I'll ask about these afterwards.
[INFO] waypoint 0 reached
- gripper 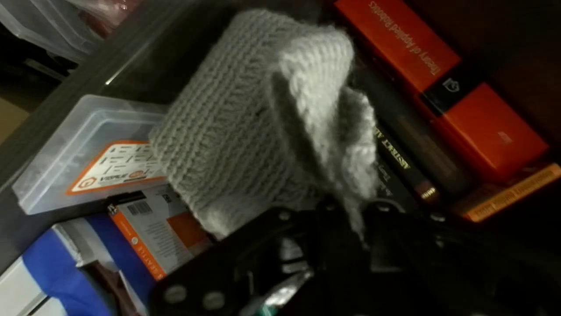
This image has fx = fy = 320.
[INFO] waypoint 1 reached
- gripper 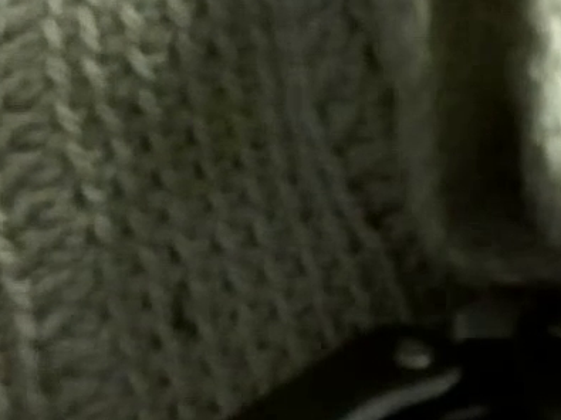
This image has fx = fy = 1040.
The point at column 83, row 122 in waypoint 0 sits 20 cm from the camera.
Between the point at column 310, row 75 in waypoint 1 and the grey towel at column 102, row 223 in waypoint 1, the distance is 4 cm.
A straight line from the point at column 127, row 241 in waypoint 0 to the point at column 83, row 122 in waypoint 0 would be 19 cm long.
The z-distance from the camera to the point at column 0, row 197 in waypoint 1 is 15 cm.
